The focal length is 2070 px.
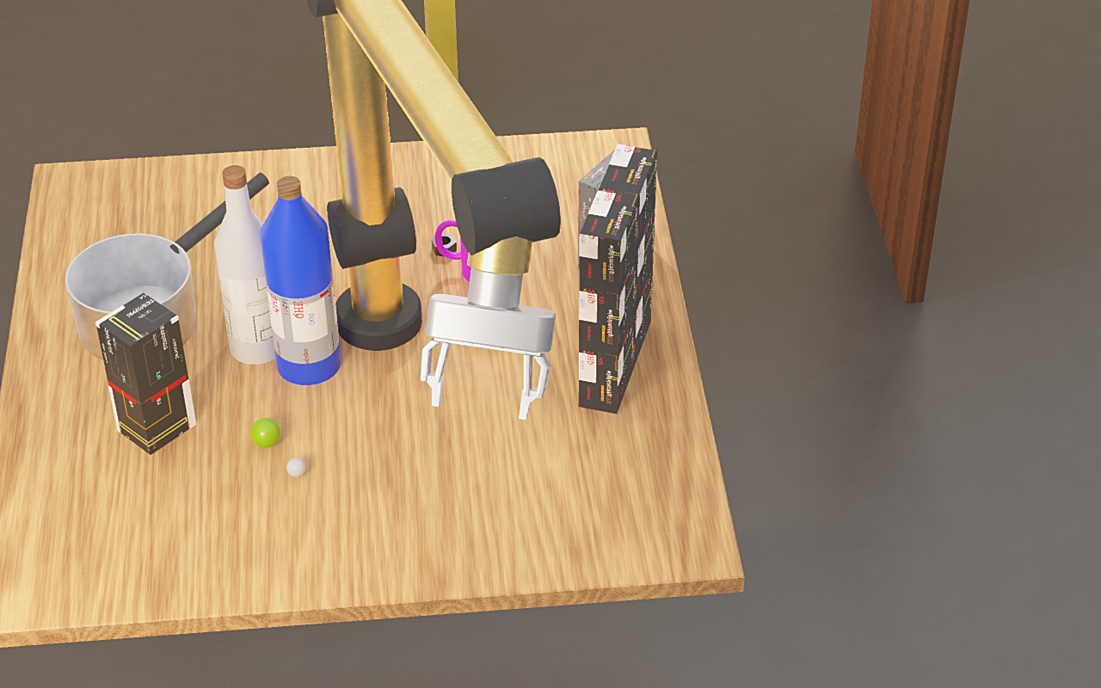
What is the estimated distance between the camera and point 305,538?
259.5cm

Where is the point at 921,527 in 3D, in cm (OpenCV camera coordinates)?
(64.3, 31.8, 359.1)

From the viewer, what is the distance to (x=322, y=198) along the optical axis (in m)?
3.108

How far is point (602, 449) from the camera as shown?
8.891 feet

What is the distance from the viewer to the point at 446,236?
3.013 m

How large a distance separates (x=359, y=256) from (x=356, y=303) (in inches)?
4.38

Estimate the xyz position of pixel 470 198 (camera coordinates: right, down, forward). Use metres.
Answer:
(-0.087, -0.159, 2.257)

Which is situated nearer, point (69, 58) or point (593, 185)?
point (593, 185)

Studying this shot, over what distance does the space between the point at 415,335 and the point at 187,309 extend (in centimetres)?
31.6

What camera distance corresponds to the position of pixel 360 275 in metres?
2.796

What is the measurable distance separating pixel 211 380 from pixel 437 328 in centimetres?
59.9

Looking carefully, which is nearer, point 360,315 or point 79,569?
point 79,569

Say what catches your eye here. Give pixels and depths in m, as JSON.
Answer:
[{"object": "ball", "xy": [296, 467], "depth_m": 2.658}, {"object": "bottle", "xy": [300, 288], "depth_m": 2.689}]

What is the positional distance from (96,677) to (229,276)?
93.7cm

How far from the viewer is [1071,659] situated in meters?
3.374

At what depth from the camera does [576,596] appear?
2540 mm

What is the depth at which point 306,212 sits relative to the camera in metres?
2.646

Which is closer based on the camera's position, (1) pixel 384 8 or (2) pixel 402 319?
(1) pixel 384 8
